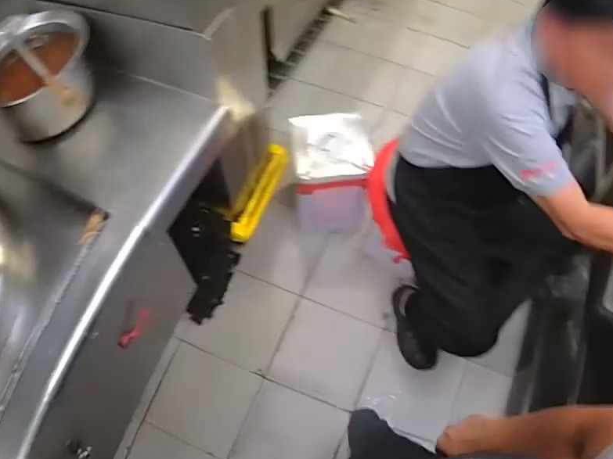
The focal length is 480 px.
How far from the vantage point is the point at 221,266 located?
1569 mm

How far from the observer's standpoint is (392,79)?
2.15 m

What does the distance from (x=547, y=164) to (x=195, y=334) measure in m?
1.23

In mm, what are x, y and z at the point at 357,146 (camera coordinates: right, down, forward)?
(160, -262, 1505)

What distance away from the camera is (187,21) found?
0.90 metres

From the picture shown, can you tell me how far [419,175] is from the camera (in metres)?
1.11

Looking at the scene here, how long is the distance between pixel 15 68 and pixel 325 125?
944 mm

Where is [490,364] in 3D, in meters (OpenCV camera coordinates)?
(0.632, 0.471, 1.548)

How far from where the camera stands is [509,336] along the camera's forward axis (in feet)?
5.01

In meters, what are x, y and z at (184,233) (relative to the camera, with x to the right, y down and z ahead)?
(-0.389, 0.012, 1.502)

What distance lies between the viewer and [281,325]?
161.9cm

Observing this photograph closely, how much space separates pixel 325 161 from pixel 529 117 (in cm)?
78.7

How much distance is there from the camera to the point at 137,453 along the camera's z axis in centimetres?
144.0

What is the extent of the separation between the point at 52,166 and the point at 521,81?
986 millimetres

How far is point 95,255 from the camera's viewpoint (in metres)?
0.86

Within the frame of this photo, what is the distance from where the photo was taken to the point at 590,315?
1.04 m
